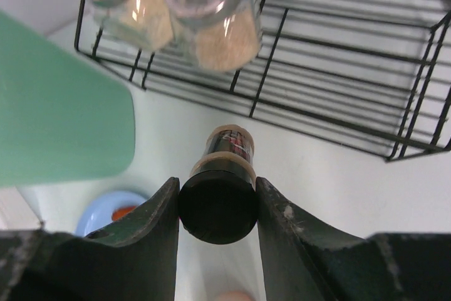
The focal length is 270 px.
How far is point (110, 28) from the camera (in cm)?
29.2
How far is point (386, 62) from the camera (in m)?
0.396
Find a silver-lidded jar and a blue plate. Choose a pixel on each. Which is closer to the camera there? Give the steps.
Silver-lidded jar: pixel (215, 24), depth ~ 22.9 cm
Blue plate: pixel (118, 200), depth ~ 49.1 cm
Depths: 22.9 < 49.1
Answer: silver-lidded jar
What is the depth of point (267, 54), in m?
0.443
